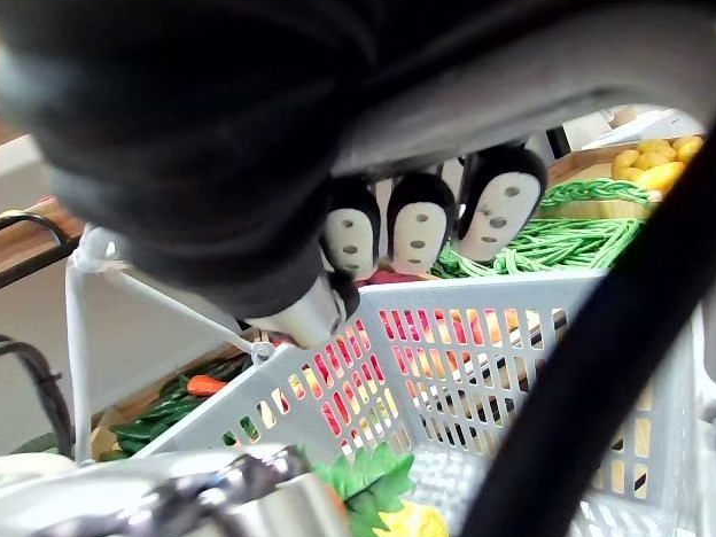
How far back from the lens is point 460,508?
0.271 meters.
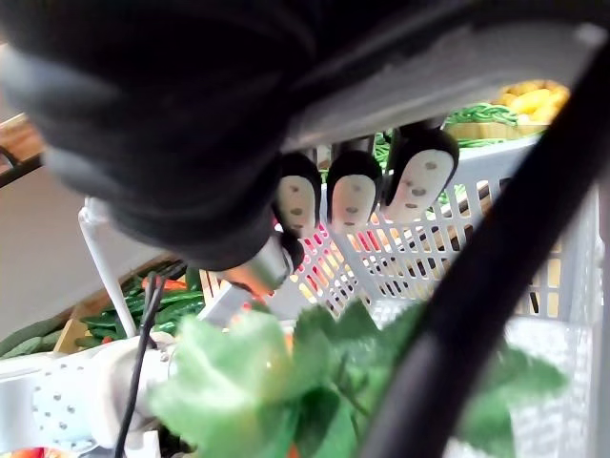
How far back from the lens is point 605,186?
0.063 meters.
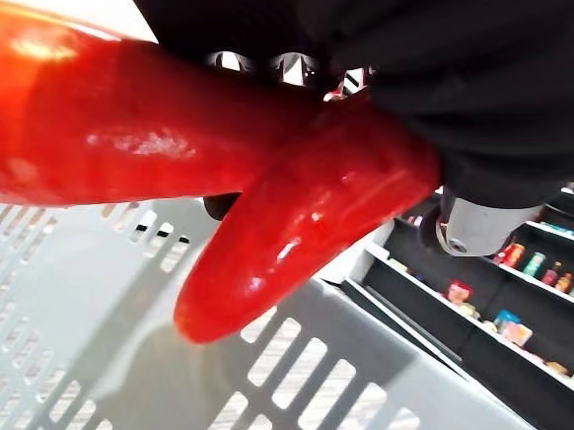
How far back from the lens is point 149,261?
0.172 meters.
